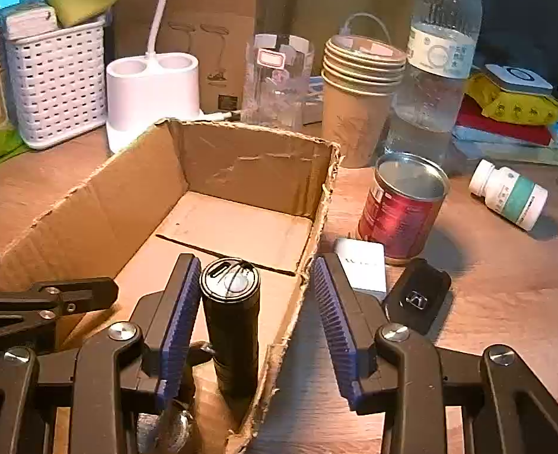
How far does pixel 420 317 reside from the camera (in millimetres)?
208

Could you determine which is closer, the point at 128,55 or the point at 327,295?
the point at 327,295

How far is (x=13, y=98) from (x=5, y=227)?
13.8cm

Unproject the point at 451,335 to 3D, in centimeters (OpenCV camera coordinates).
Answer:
(11.3, 7.5, 21.6)

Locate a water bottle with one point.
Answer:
(437, 58)

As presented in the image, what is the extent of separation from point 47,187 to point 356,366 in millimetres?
296

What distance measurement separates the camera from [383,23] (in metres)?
0.404

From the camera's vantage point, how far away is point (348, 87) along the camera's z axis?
0.286 meters

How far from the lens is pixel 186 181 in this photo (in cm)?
28.3

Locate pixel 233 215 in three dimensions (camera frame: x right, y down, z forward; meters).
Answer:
(-0.034, -0.009, 0.272)

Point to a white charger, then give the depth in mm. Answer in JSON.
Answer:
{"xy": [362, 263], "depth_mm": 231}

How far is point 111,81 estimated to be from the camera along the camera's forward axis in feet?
0.959

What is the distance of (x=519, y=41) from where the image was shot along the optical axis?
49.9 centimetres

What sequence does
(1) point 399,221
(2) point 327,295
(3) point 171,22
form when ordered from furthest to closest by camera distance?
(3) point 171,22, (1) point 399,221, (2) point 327,295

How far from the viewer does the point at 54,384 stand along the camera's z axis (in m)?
0.066

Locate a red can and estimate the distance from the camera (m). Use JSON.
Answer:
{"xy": [405, 206], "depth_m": 0.229}

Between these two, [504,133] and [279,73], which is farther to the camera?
[504,133]

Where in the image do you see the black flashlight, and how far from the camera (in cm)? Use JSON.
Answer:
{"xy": [231, 322], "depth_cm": 11.9}

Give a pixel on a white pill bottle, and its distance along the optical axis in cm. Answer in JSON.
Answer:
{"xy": [509, 194], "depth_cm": 28.5}

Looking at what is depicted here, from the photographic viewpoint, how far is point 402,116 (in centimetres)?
31.6

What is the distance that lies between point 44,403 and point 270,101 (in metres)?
0.288

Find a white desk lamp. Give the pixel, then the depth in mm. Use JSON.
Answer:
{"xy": [153, 94], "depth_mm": 309}

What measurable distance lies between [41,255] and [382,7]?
455mm
